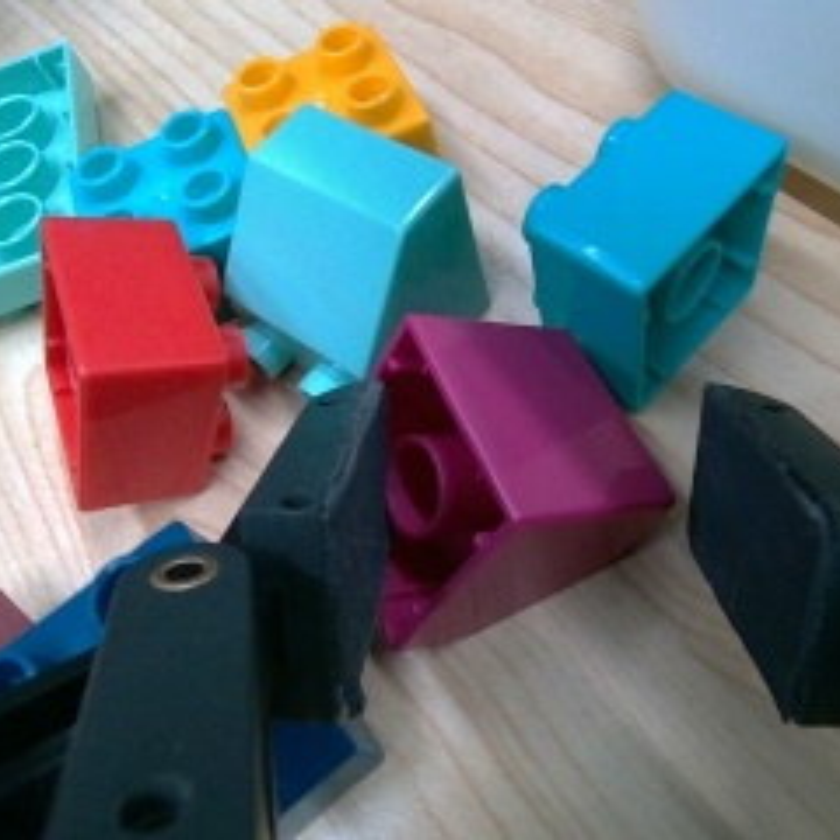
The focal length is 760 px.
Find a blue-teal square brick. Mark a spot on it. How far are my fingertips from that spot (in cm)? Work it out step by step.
Where the fingertips would meet: at (541, 464), depth ≈ 11.2 cm
Blue-teal square brick: at (659, 239), depth ≈ 9.5 cm
Ahead = object depth - fingertip depth = 9.5 - 11.2 = -1.7 cm
Right of the fingertips ≈ 1.3 cm
Down from the fingertips ≈ -2.9 cm
Total distance = √(ahead² + right² + down²) = √((-1.7)² + 1.3² + (-2.9)²) = 3.6 cm
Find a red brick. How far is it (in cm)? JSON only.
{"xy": [127, 358], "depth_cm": 9.7}
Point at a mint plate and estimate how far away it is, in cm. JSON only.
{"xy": [5, 173], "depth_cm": 15.8}
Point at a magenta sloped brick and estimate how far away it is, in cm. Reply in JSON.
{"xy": [512, 463], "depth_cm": 8.0}
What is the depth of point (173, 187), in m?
0.133
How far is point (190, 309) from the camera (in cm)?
10.7
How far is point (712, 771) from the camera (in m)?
0.094
